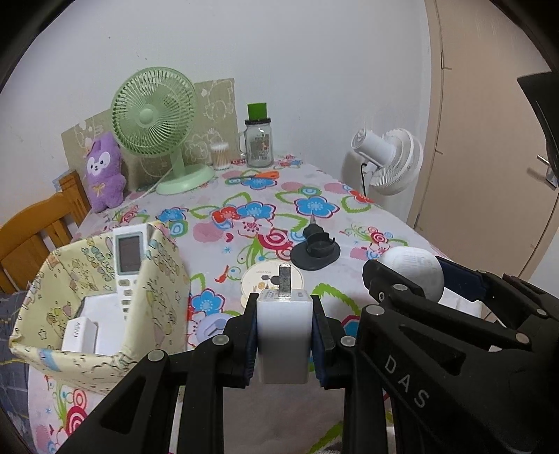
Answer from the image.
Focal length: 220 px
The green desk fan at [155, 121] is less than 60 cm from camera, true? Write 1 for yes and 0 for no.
1

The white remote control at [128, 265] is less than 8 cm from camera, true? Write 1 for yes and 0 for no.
0

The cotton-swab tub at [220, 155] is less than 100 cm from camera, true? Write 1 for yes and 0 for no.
1

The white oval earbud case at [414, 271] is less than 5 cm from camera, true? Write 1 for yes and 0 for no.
0

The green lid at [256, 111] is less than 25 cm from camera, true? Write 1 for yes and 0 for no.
0

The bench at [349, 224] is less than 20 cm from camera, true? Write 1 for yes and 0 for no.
0

